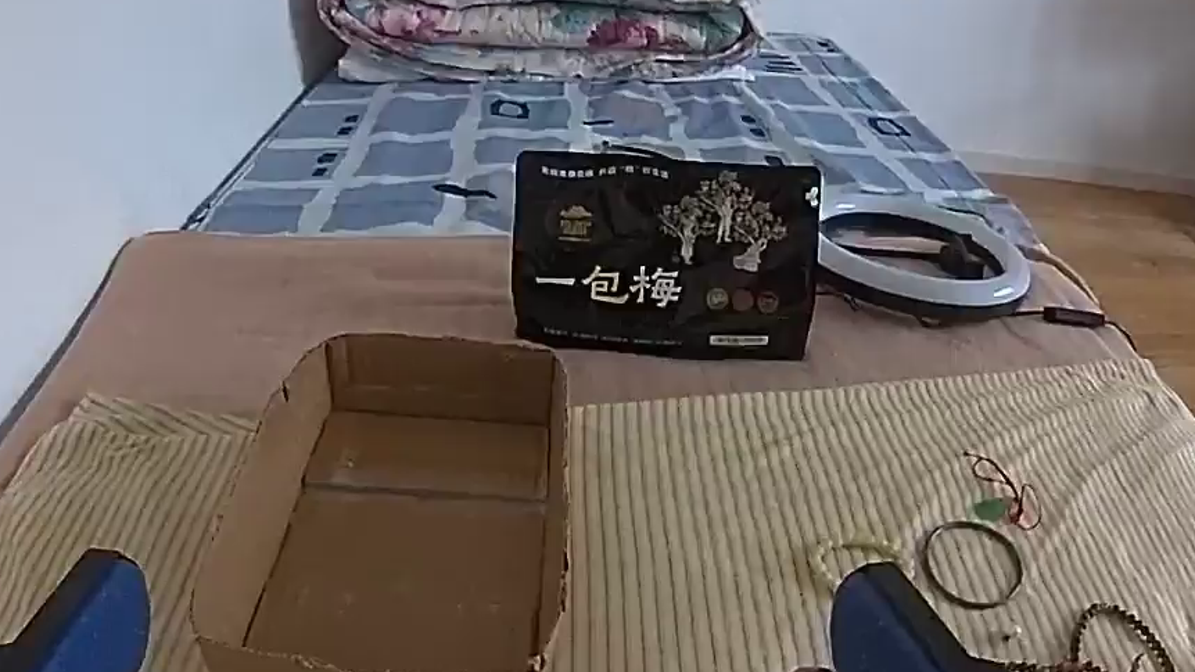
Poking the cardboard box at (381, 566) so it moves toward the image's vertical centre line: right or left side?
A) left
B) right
A
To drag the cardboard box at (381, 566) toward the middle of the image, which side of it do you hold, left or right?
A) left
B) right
B
